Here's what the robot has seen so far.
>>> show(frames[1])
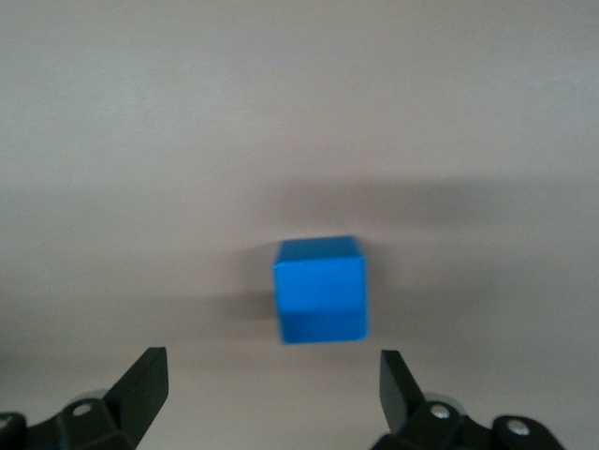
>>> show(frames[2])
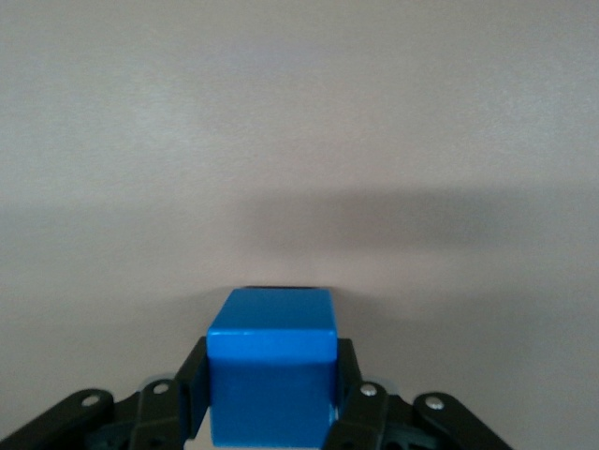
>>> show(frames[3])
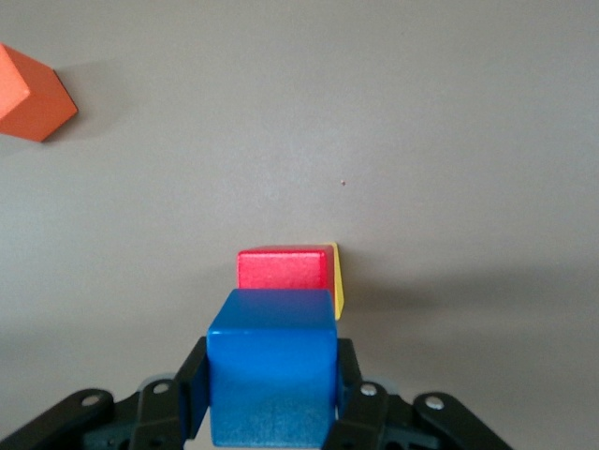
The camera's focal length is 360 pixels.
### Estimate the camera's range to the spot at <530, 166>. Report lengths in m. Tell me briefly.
About 0.261 m.

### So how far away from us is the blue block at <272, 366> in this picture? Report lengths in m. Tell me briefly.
About 0.134 m from the camera.

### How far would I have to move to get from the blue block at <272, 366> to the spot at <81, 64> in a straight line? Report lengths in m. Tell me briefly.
Around 0.327 m, point to point.

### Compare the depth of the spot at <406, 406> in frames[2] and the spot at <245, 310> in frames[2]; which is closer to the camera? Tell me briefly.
The spot at <406, 406> in frames[2], by the look of it.

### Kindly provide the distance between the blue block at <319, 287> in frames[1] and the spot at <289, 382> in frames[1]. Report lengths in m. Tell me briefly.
Just about 0.108 m.

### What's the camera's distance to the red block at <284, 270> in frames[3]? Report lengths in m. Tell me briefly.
The depth is 0.187 m.

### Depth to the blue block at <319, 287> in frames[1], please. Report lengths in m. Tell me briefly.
The depth is 0.197 m.

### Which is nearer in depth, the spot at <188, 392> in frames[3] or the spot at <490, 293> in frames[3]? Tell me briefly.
Pretty sure it's the spot at <188, 392> in frames[3].

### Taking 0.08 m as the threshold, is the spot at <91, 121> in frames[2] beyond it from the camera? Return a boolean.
true

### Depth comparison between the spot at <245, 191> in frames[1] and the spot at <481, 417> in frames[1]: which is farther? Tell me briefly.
The spot at <481, 417> in frames[1] sits farther back.

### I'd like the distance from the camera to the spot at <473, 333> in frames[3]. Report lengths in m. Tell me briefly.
Its depth is about 0.270 m.

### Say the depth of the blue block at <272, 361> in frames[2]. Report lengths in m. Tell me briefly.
Estimated at 0.134 m.

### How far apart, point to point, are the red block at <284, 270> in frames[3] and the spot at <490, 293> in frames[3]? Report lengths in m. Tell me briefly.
Best guess: 0.171 m.

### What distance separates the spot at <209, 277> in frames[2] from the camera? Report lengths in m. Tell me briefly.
0.184 m or so.

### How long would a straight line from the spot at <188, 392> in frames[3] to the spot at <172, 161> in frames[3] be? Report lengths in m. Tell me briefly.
About 0.229 m apart.

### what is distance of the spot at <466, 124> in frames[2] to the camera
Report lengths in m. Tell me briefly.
About 0.169 m.

